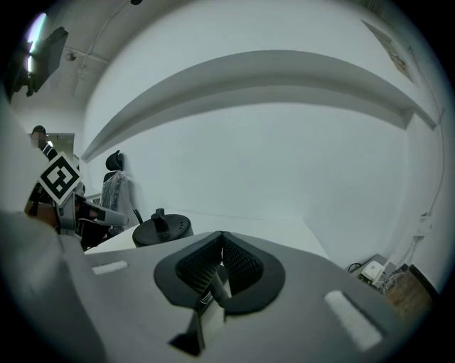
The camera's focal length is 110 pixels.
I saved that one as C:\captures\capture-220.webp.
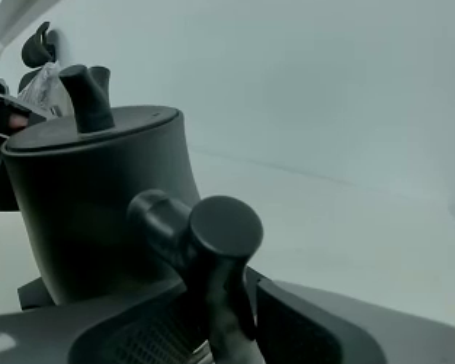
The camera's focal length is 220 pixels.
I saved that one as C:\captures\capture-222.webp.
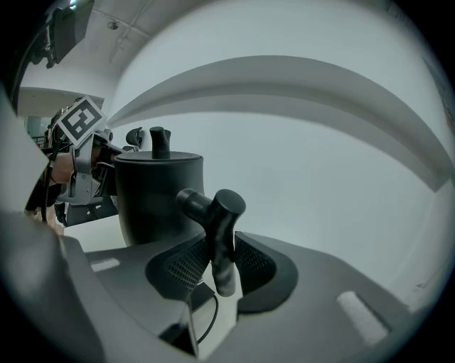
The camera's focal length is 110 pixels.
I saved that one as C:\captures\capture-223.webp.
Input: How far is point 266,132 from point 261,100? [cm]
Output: 15
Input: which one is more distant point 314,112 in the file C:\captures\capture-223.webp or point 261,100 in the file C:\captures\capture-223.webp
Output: point 261,100 in the file C:\captures\capture-223.webp
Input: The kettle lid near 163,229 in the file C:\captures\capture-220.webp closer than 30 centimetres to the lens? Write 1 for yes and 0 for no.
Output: 1
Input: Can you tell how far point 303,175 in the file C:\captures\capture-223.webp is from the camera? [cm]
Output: 36
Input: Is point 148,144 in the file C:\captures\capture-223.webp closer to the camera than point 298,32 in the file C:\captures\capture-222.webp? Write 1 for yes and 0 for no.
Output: 0
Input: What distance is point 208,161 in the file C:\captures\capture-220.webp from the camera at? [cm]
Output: 52
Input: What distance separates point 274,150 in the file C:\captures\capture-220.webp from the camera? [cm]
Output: 43
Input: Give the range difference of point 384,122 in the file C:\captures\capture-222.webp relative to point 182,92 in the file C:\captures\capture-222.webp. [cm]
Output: -18
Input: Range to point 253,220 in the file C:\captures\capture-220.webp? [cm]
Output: 49
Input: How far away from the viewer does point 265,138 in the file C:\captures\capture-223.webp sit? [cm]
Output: 40
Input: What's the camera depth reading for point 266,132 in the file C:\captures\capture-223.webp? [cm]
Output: 40
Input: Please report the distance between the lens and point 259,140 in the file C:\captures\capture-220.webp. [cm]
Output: 44
